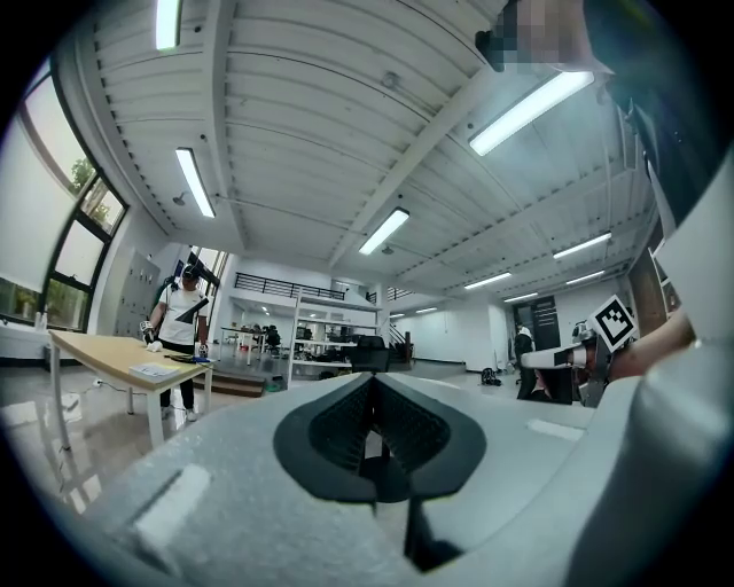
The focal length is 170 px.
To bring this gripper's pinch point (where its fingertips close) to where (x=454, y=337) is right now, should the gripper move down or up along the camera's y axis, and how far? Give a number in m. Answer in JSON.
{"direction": "down", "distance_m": 1.563}

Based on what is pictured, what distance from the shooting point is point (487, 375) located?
357.6 cm

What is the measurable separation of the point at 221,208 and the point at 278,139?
5.324 feet

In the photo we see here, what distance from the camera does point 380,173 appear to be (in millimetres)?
1785

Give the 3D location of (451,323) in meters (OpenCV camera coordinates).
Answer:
(2.696, 1.172, 5.315)

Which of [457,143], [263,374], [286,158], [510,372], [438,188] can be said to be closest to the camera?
[457,143]

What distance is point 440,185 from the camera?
184.5 centimetres

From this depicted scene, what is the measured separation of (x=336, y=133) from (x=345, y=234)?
67.19 inches

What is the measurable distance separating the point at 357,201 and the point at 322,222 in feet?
2.465

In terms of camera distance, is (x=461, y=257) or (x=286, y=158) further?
(x=461, y=257)

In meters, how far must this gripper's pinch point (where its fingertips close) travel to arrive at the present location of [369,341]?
2.105

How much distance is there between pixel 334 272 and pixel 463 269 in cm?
324.2

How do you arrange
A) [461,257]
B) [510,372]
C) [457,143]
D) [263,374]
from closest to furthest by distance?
[457,143] → [263,374] → [461,257] → [510,372]

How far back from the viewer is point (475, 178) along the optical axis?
65.26 inches

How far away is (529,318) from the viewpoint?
4343 mm

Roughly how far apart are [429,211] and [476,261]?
2136mm

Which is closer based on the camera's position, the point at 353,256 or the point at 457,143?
the point at 457,143

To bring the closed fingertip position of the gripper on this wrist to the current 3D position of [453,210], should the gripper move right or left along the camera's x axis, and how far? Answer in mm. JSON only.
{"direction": "right", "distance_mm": 1209}

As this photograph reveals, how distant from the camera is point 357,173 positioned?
1.799m

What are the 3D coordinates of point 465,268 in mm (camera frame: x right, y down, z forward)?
(2402, -490, 4006)

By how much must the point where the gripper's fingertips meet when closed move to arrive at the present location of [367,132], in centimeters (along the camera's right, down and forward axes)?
(-2.4, -153.7, 120.2)

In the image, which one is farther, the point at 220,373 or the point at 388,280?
the point at 388,280

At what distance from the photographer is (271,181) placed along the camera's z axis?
1847 mm

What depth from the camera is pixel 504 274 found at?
316.6cm

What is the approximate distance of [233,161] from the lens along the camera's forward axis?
4.778 feet

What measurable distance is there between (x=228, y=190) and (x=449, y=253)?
12.460 ft

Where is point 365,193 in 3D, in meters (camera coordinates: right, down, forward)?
(-0.052, -1.243, 2.087)
